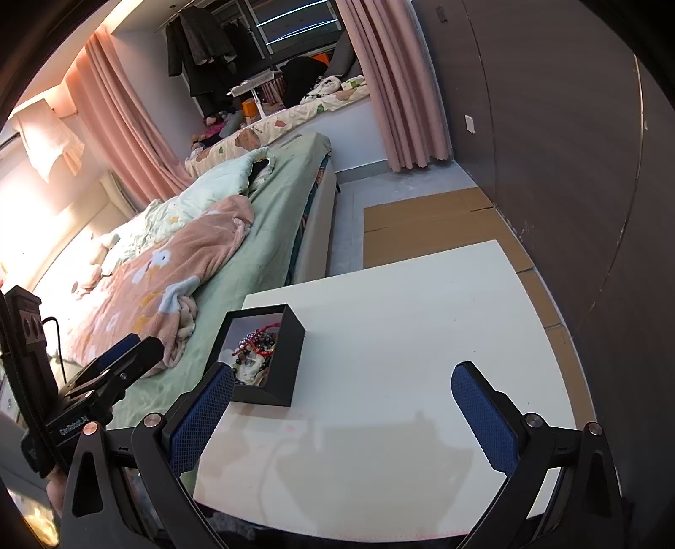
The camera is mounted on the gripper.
- Depth reading at the box at [290, 362]? Answer in a sentence.
- The picture puts the box at [290, 362] at a depth of 0.311 metres.
- closer to camera: point [506, 203] or point [301, 92]? Answer in a sentence.
- The nearer to the camera, of point [506, 203] and point [301, 92], is point [506, 203].
- Order point [443, 447] and point [298, 411] by distance to the camera: which is closest? Answer in a sentence.
- In this photo, of point [443, 447] and point [298, 411], the one closer to the camera is point [443, 447].
